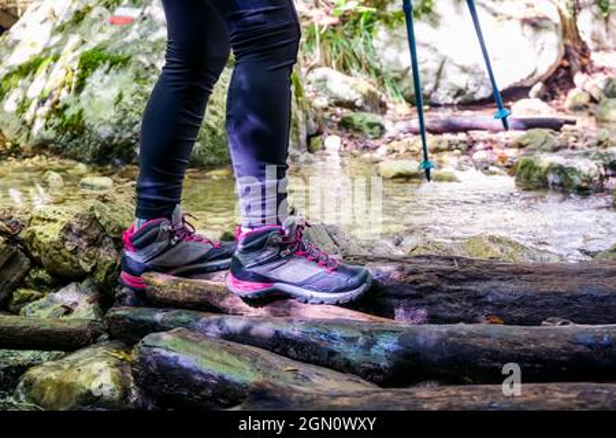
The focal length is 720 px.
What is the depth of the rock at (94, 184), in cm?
509.4
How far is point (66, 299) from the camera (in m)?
2.467
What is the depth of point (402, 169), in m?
5.992
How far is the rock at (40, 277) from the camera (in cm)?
261.1
